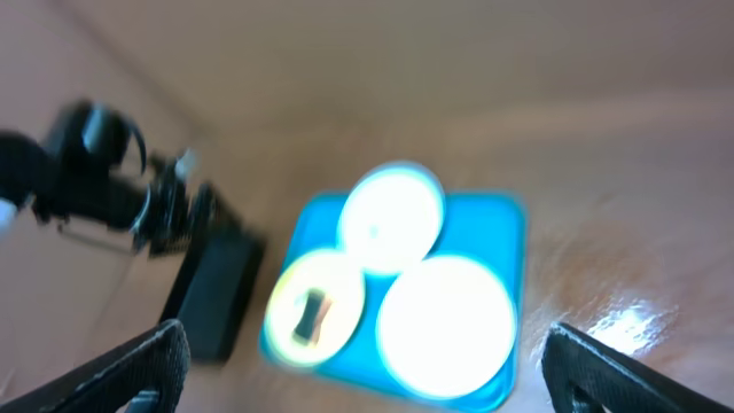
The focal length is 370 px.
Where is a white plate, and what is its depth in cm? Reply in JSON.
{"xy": [447, 325], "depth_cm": 51.1}
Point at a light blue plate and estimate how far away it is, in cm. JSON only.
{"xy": [483, 233], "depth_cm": 54.7}
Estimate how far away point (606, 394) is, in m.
0.071
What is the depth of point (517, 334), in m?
0.470
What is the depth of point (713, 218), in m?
0.429
